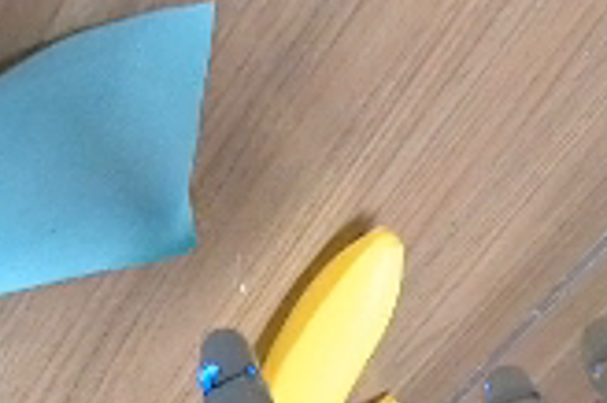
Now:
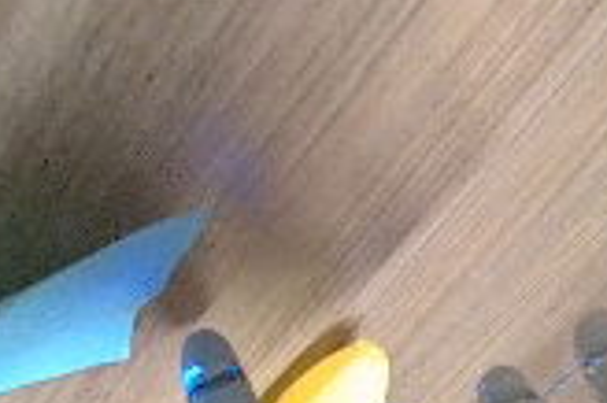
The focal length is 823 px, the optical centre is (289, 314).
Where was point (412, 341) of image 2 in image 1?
[423, 237]
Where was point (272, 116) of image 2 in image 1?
[302, 12]
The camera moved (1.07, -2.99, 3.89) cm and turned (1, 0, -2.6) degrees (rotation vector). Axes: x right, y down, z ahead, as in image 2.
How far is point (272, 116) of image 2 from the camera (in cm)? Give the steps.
In image 1: (302, 12)
Lens distortion: small, but non-square pixels can throw off triangulation
Depth by eye ≈ 18.4 cm
